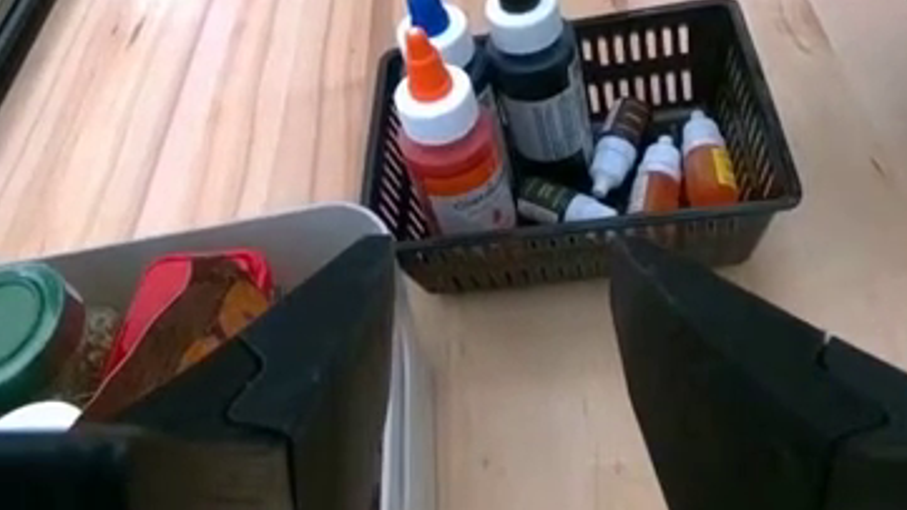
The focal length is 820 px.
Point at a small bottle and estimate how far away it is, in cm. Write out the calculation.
Location: (458, 169)
Endpoints: (402, 147), (488, 119)
Size in pixels = √((488 − 402)² + (147 − 119)²) = 90 px
Physical size ≈ 3.2 cm
Distance = focal length × physical size ÷ size in pixels = 820 × 3.2 ÷ 90 = 29.2 cm
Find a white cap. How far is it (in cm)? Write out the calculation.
Location: (523, 31)
Endpoints: (490, 27), (558, 10)
Size in pixels = √((558 − 490)² + (27 − 10)²) = 70 px
Physical size ≈ 2.5 cm
Distance = focal length × physical size ÷ size in pixels = 820 × 2.5 ÷ 70 = 29.3 cm
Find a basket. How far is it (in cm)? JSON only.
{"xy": [669, 56], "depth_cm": 35.1}
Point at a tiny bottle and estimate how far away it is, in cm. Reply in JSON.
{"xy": [631, 114], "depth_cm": 35.2}
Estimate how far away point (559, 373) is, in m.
0.303
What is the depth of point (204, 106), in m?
0.463
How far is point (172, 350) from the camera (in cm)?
20.5
